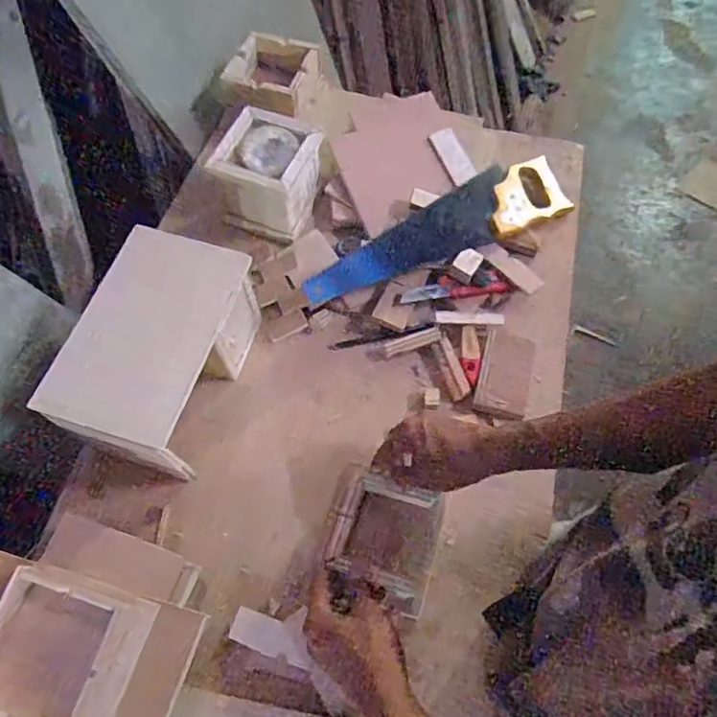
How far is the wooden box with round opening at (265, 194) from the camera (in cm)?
70.9
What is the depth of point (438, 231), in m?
0.686
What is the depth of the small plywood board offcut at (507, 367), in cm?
64.6
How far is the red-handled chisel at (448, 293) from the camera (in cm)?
68.3
